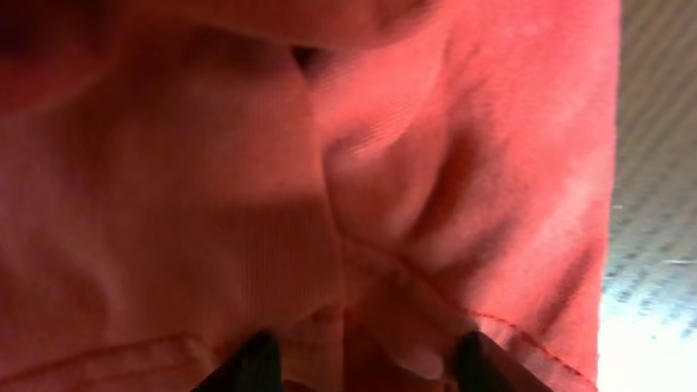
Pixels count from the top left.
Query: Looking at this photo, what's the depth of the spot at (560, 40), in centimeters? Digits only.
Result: 8.6
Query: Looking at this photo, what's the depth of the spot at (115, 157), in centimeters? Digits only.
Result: 9.2
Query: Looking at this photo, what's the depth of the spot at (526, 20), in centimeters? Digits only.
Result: 8.5
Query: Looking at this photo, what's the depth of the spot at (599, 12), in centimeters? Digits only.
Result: 8.6
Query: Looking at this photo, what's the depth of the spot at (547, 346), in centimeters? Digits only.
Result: 9.1
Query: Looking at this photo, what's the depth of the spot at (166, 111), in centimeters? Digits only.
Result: 9.1
